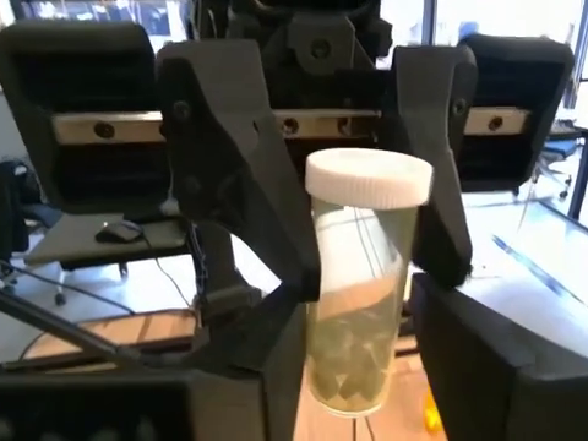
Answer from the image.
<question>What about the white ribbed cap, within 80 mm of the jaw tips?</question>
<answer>Yes.</answer>
